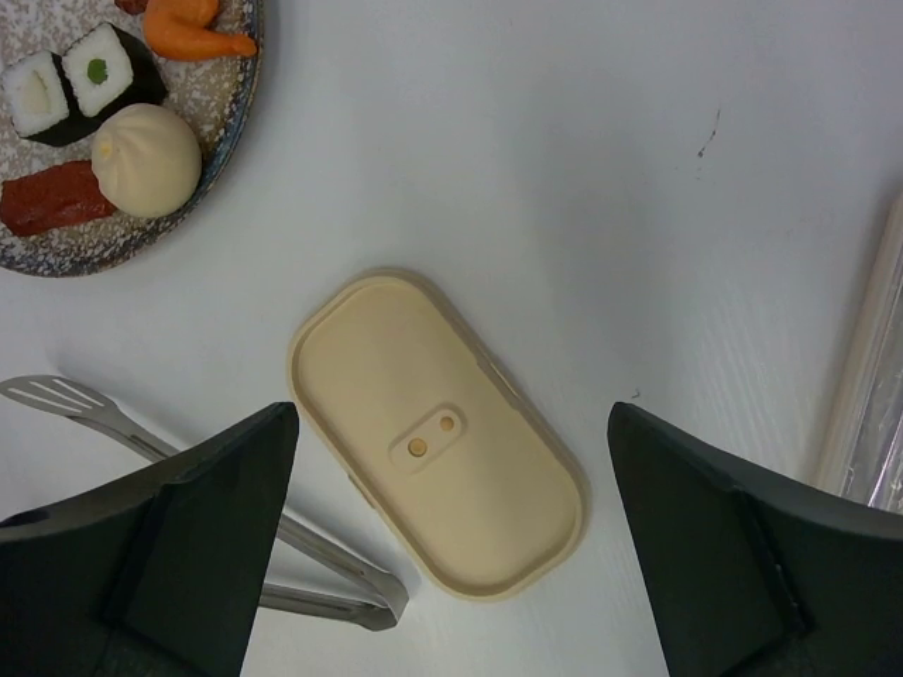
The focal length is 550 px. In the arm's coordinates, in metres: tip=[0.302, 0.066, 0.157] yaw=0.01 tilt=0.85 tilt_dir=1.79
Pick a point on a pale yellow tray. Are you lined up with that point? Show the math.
Pale yellow tray: pixel (397, 384)
Where the gripper would land if it went straight down: (519, 369)
Gap right in the picture ≈ -0.065 m
Gap up in the picture ≈ -0.008 m
Picture right, in the arm's axes = (cos(yaw), sin(yaw)) = (cos(0.01), sin(0.01)) = (1.000, 0.010)
Picture up, in the arm's axes = (-sin(yaw), cos(yaw)) = (-0.010, 1.000)
Move = gap right × picture right + gap up × picture up = -0.065 × (1.000, 0.010) + (-0.008) × (-0.010, 1.000) = (-0.065, -0.009) m
Target = tip + move = (0.302, 0.066) + (-0.065, -0.009) = (0.237, 0.057) m
Length of the move = √((-0.065)² + (-0.009)²) = 0.066 m
Lined up (within 0.02 m)? 0.066 ≥ 0.02, so no
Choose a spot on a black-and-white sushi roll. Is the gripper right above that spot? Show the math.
Black-and-white sushi roll: pixel (110, 69)
Where the gripper would land if it went straight down: (519, 369)
Gap right in the picture ≈ -0.213 m
Gap up in the picture ≈ 0.163 m
Picture right, in the arm's axes = (cos(yaw), sin(yaw)) = (cos(0.01), sin(0.01)) = (1.000, 0.010)
Picture up, in the arm's axes = (-sin(yaw), cos(yaw)) = (-0.010, 1.000)
Move = gap right × picture right + gap up × picture up = -0.213 × (1.000, 0.010) + 0.163 × (-0.010, 1.000) = (-0.215, 0.161) m
Target = tip + move = (0.302, 0.066) + (-0.215, 0.161) = (0.087, 0.227) m
Length of the move = √((-0.215)² + 0.161²) = 0.269 m
Lined up (within 0.02 m)? 0.269 ≥ 0.02, so no
